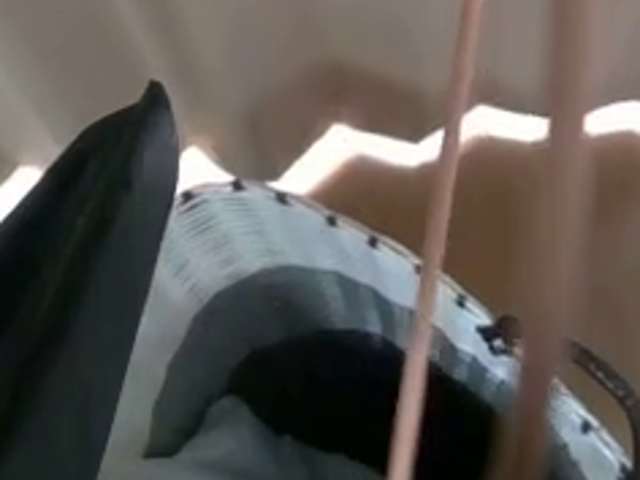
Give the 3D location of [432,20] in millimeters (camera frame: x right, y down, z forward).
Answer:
(114, -219, 863)

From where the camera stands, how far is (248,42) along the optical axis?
82.3cm

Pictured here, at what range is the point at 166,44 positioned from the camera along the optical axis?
2.592ft

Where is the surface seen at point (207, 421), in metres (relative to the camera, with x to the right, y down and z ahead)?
(-0.093, 0.157, 0.800)

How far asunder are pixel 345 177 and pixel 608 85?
1.169 feet

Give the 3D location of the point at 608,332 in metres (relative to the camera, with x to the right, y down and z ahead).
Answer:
(0.361, 0.116, 1.072)

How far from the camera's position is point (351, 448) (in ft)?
3.03

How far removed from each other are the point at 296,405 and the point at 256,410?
5.5 cm

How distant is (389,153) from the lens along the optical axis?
1.13 metres

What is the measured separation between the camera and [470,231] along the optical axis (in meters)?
1.12

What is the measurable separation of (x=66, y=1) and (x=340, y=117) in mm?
413

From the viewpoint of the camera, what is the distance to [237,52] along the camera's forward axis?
83.5 centimetres

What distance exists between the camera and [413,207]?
3.650 feet

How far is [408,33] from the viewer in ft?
2.90

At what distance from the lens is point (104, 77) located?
0.81 m
